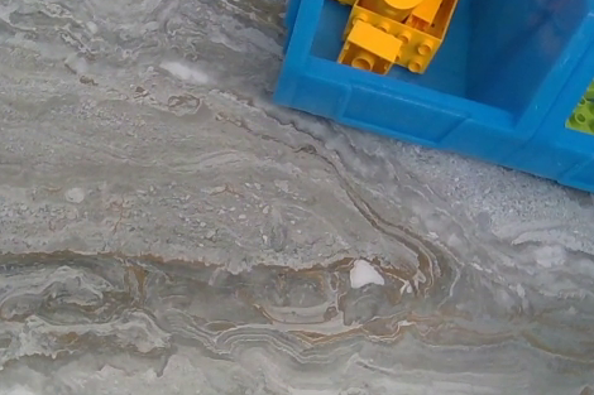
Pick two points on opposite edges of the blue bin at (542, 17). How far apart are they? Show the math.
Real span ≈ 17.0 cm
Edges: (279, 78), (593, 78)
Span in pixels = 593 - 279 = 314 px
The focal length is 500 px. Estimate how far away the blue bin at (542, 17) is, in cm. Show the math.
Depth = focal length × real span / span in pixels = 500 × 17.0 / 314 = 27.1 cm
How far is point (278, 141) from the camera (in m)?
0.326
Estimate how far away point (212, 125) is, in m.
0.323
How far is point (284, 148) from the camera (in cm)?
32.5
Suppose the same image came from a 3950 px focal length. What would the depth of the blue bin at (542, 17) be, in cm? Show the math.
Depth = focal length × real span / span in pixels = 3950 × 17.0 / 314 = 213.9 cm
